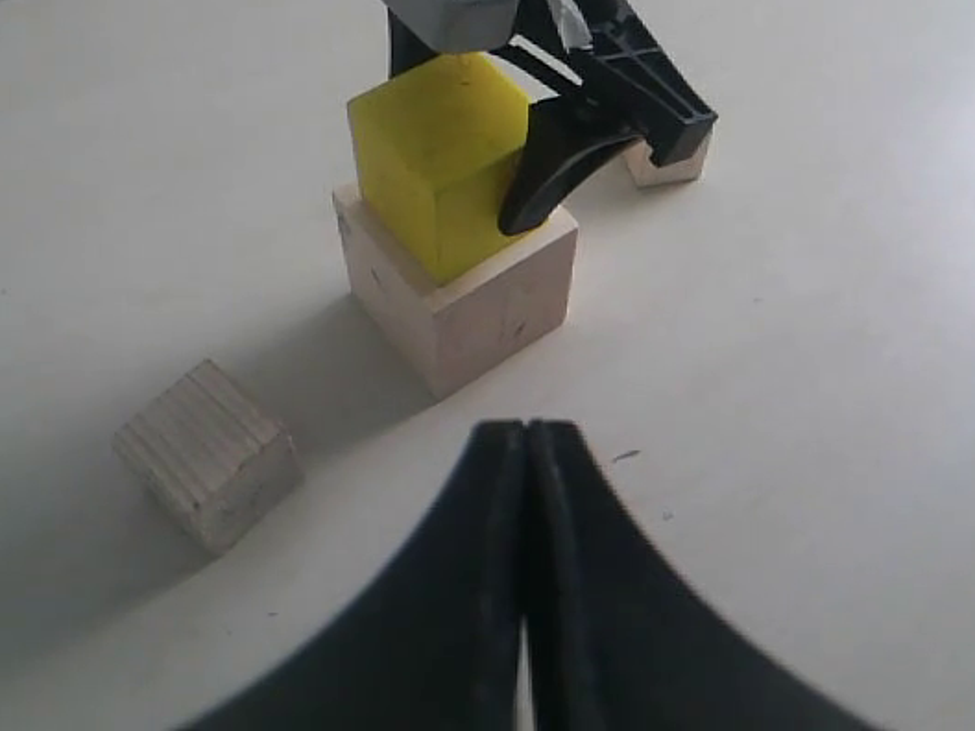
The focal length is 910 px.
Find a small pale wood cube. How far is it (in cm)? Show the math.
Location: (218, 462)
Edges: (159, 397), (265, 512)
Span in pixels = sqrt((265 - 159)**2 + (512 - 397)**2) = 156 px
Actual span ~ 6.6 cm
Depth = focal length * actual span / span in pixels = 910 * 6.6 / 156 = 38.5 cm
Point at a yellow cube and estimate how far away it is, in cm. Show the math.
Location: (440, 131)
Edges: (406, 72), (499, 250)
Span in pixels = sqrt((499 - 406)**2 + (250 - 72)**2) = 201 px
Actual span ~ 8.1 cm
Depth = focal length * actual span / span in pixels = 910 * 8.1 / 201 = 36.7 cm
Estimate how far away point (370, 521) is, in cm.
39.4
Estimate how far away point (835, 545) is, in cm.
39.6
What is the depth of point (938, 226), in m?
0.505
